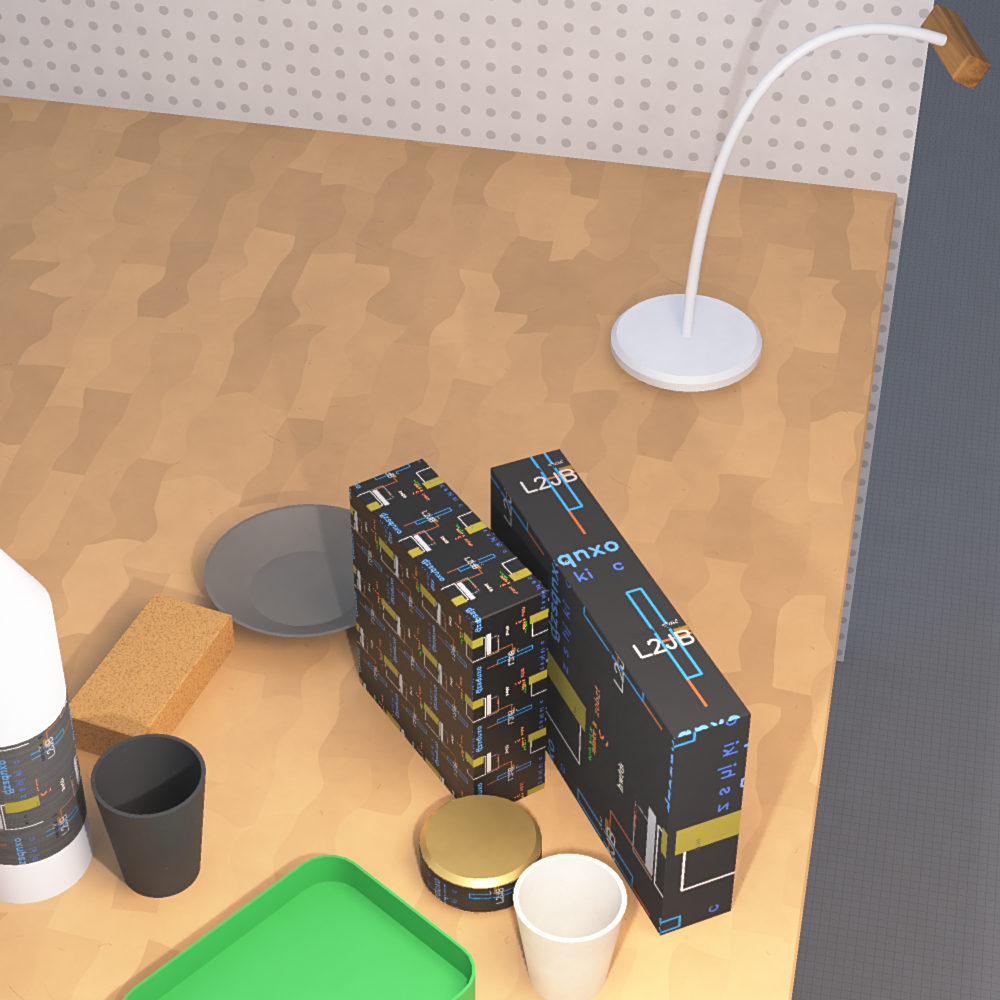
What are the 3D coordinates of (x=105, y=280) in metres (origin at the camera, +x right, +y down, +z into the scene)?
(-0.373, -0.208, 2.150)

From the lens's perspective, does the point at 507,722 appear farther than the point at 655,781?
Yes

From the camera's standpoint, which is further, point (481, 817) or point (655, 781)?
point (481, 817)

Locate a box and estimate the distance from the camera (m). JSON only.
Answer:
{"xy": [151, 674], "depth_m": 1.696}

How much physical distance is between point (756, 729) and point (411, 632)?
282 millimetres

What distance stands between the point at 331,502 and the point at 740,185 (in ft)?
2.045

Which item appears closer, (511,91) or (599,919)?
(599,919)

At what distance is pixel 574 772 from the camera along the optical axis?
1.633 metres

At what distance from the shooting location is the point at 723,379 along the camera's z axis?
6.597ft

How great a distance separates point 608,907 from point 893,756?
112.7 cm

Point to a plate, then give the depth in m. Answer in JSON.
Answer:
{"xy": [286, 571], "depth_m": 1.830}

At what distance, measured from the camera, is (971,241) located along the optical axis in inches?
132.48

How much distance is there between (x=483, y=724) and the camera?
1.573 meters

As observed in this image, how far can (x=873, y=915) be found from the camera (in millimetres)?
2393

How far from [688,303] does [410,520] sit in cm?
53.4

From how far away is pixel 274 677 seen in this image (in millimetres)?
1743

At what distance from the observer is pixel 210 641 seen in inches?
67.85

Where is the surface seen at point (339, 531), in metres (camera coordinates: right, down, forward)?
(-0.131, 0.026, 1.852)

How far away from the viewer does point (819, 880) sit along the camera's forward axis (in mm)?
2429
